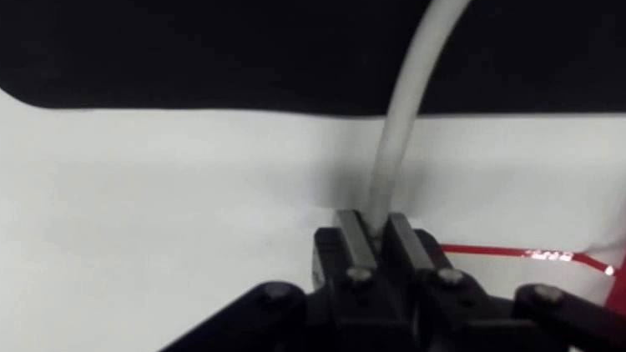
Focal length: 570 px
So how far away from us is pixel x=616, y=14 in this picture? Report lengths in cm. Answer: around 13.6 centimeters
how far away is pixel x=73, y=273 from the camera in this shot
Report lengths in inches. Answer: around 7.4 inches
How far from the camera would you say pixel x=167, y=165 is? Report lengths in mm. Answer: around 164 millimeters
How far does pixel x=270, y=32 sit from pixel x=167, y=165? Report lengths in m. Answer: around 0.052 meters
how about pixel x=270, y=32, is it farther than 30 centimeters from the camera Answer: no
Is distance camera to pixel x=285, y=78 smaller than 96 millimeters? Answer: no
